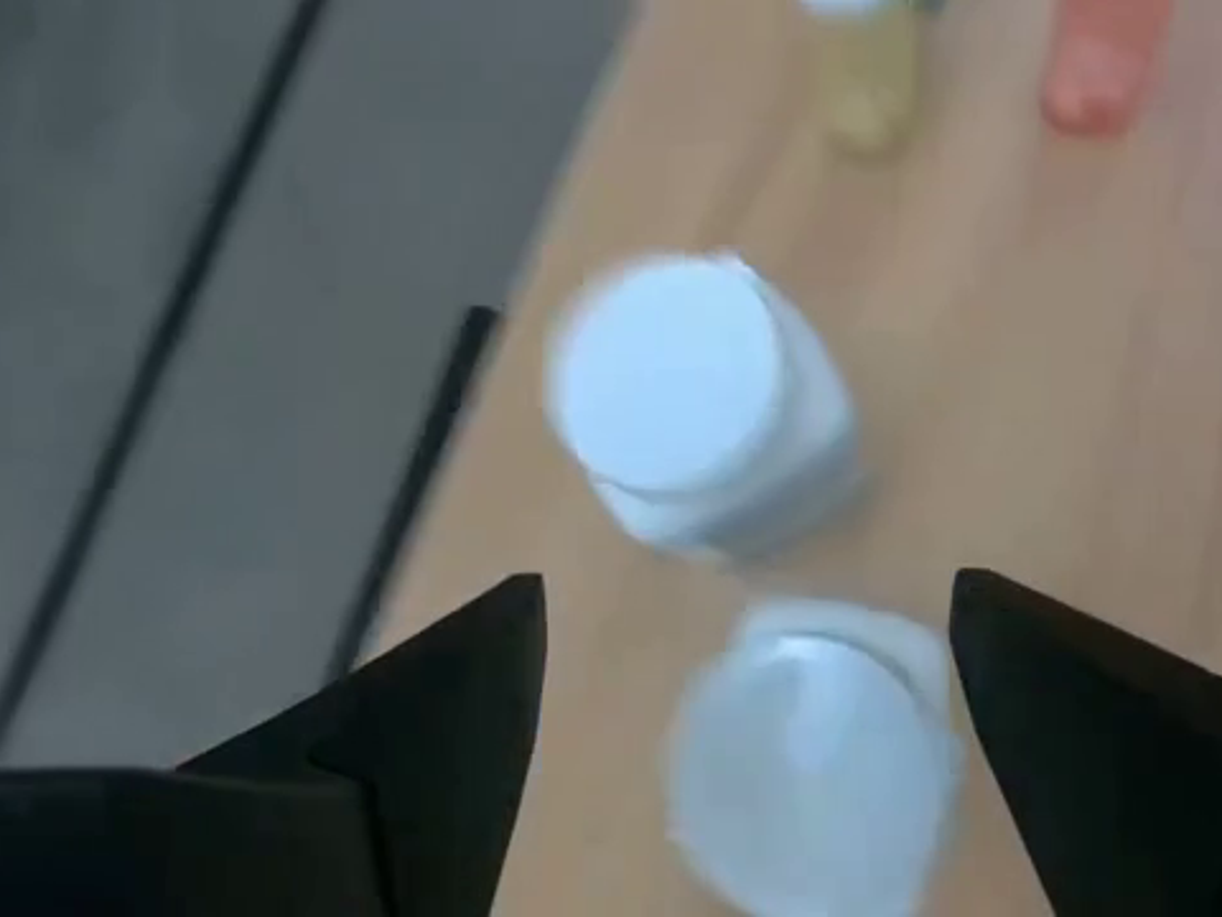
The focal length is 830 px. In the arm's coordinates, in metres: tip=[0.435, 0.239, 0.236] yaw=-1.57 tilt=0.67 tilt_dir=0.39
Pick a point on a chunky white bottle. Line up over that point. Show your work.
Chunky white bottle: at (696, 390)
Where the gripper would land: (873, 663)
Error right in the image ≈ -0.022 m
Error up in the image ≈ 0.053 m
Image right, in the arm's axes = (cos(yaw), sin(yaw)) = (cos(-1.57), sin(-1.57)) = (0.001, -1.000)
Image up, in the arm's axes = (-sin(yaw), cos(yaw)) = (1.000, 0.001)
Move = error right * image right + error up * image up = -0.022 * (0.001, -1.000) + 0.053 * (1.000, 0.001) = (0.053, 0.022) m
Target = tip + move = (0.435, 0.239) + (0.053, 0.022) = (0.488, 0.261) m
Distance to move = sqrt(0.053^2 + 0.022^2) = 0.057 m
Lined up before the move (within 0.02 m)? 0.057 >= 0.02, so no
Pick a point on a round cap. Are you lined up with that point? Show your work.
Round cap: at (668, 347)
Where the gripper would land: (873, 663)
Error right in the image ≈ -0.029 m
Error up in the image ≈ 0.063 m
Image right, in the arm's axes = (cos(yaw), sin(yaw)) = (cos(-1.57), sin(-1.57)) = (0.001, -1.000)
Image up, in the arm's axes = (-sin(yaw), cos(yaw)) = (1.000, 0.001)
Move = error right * image right + error up * image up = -0.029 * (0.001, -1.000) + 0.063 * (1.000, 0.001) = (0.063, 0.029) m
Target = tip + move = (0.435, 0.239) + (0.063, 0.029) = (0.498, 0.268) m
Distance to move = sqrt(0.063^2 + 0.029^2) = 0.069 m
Lined up (within 0.02 m)? 0.069 >= 0.02, so no
